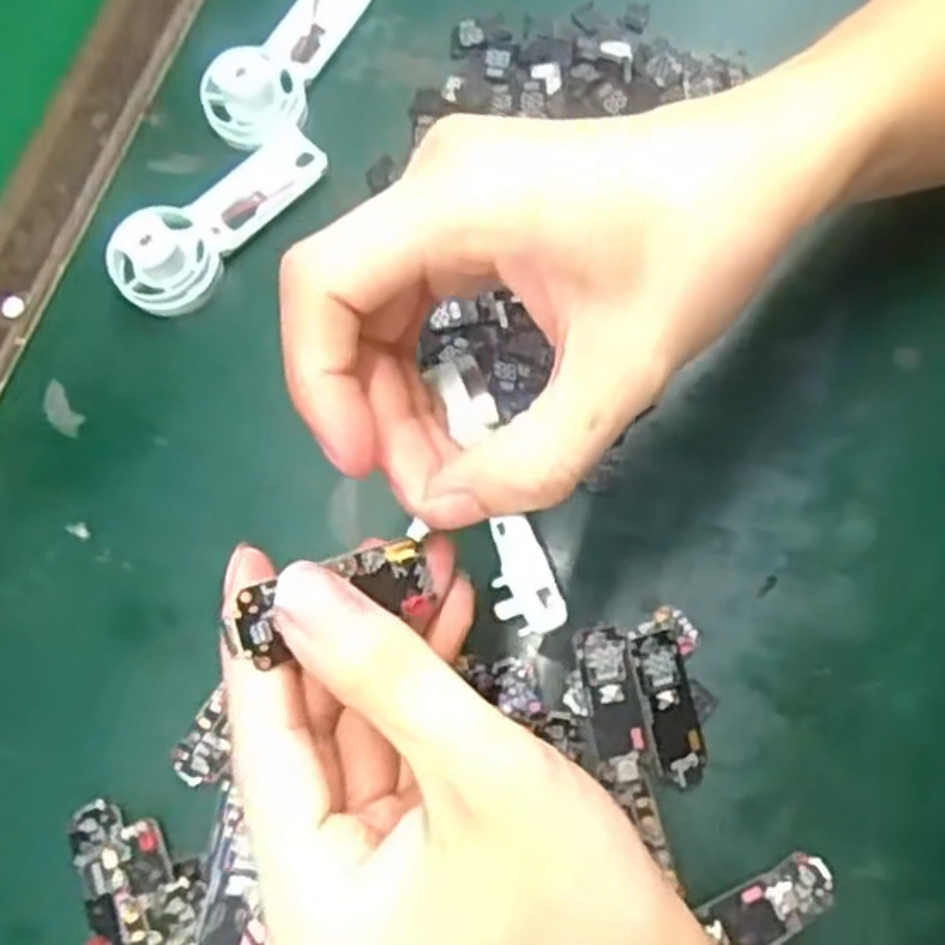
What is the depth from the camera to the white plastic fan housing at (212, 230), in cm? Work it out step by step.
Edges: (300, 130), (134, 308)
True size across the line of sight: about 9.5 cm
Size in pixels = sqrt((300 - 134)^2 + (308 - 130)^2) = 243 px
Focal length: about 990 px
Depth = focal length * true size / size in pixels = 990 * 9.5 / 243 = 38.7 cm
